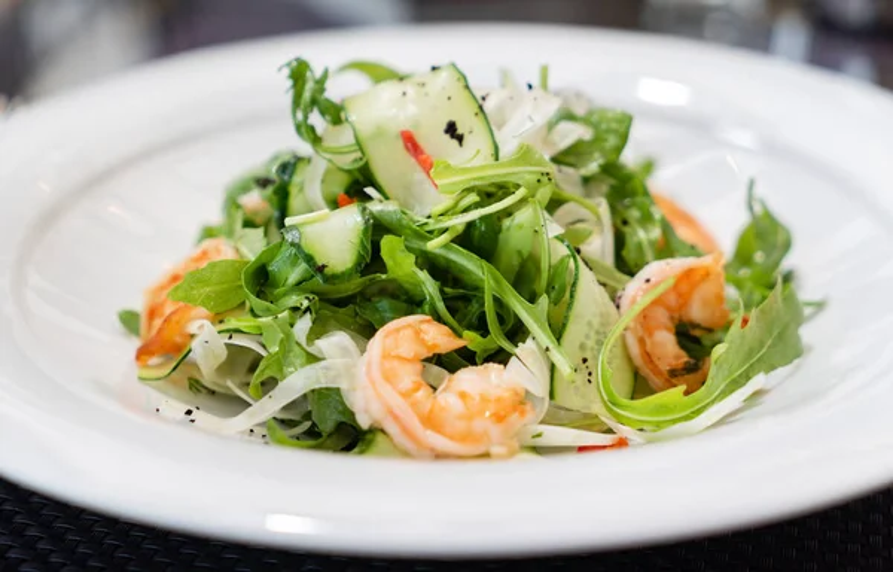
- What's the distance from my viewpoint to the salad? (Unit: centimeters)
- 40.5 centimeters.
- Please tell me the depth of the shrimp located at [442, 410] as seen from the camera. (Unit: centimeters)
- 35.7 centimeters.
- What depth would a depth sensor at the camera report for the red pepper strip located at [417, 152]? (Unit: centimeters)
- 41.8 centimeters.
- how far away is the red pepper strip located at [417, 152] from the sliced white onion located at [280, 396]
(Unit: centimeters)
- 8.1 centimeters.
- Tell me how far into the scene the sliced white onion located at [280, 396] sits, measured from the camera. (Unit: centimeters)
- 38.6 centimeters.
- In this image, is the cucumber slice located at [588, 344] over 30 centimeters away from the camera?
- Yes.
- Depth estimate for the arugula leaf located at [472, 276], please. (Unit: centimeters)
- 39.8 centimeters.
